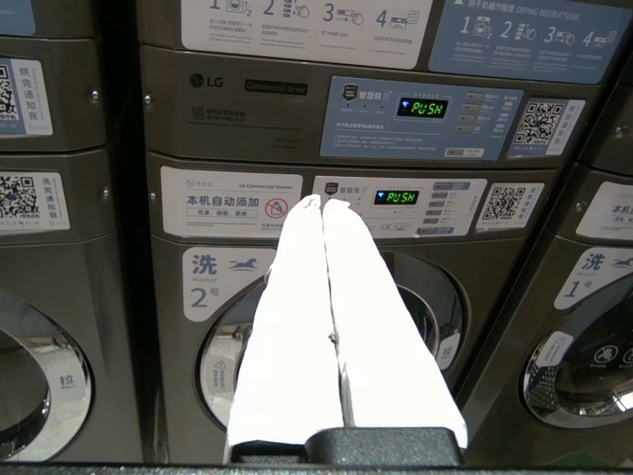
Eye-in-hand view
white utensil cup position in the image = not in view
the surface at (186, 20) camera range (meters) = 0.462
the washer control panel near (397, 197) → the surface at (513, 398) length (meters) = 0.685
